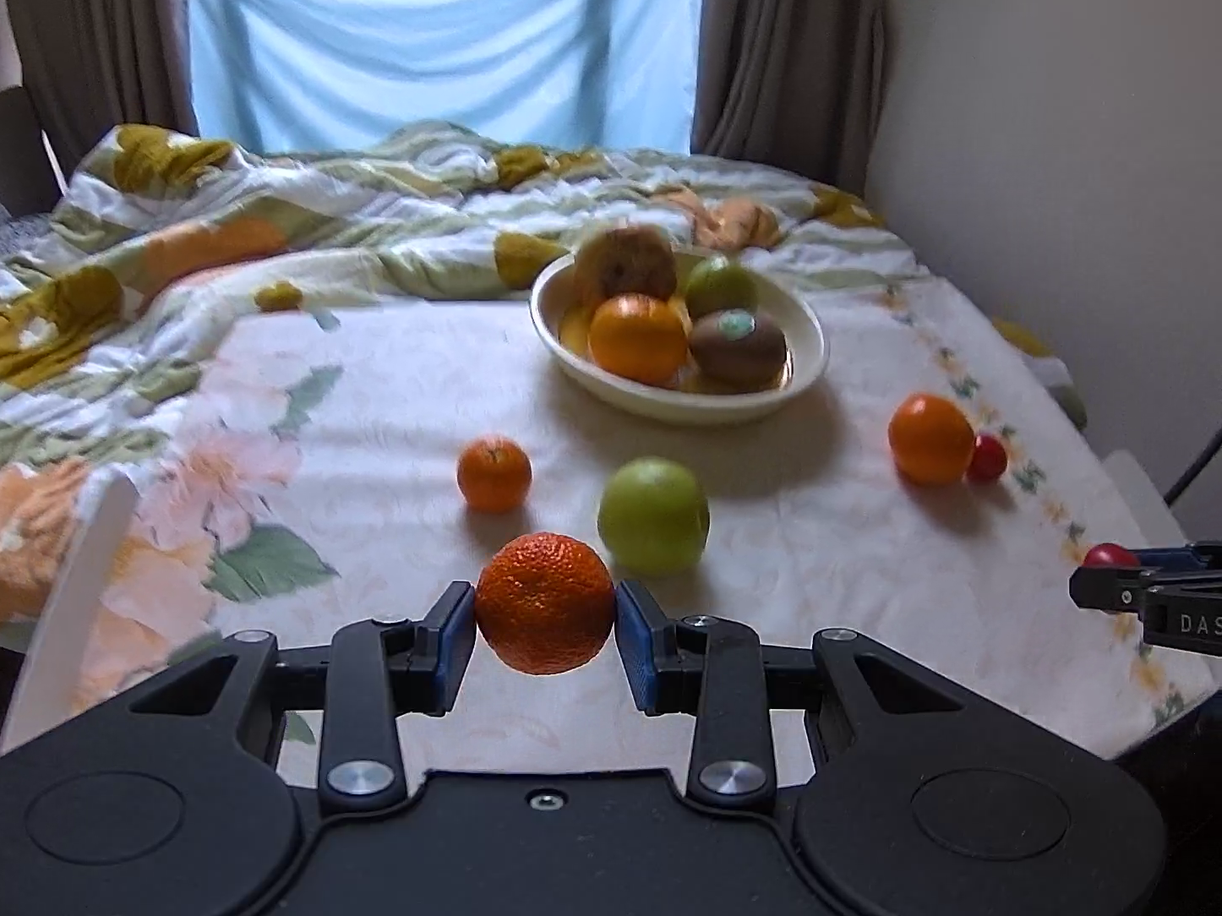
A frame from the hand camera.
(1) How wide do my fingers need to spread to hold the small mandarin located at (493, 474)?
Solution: The physical width of the small mandarin located at (493, 474) comes out to 3.7 centimetres.
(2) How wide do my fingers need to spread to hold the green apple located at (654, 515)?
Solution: The physical width of the green apple located at (654, 515) comes out to 4.9 centimetres.
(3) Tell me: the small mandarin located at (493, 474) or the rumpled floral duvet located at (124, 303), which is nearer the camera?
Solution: In the depth comparison of the small mandarin located at (493, 474) and the rumpled floral duvet located at (124, 303), the closer one is the small mandarin.
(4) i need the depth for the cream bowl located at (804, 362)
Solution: Measured from the camera, the cream bowl located at (804, 362) is 37.8 centimetres away.
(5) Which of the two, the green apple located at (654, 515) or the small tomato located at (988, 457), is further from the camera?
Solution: From the camera's viewpoint, the farther of the green apple located at (654, 515) and the small tomato located at (988, 457) is the small tomato.
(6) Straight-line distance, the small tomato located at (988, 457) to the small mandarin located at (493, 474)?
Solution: Measured in 3D, the distance from the small tomato located at (988, 457) to the small mandarin located at (493, 474) is 30.1 centimetres.
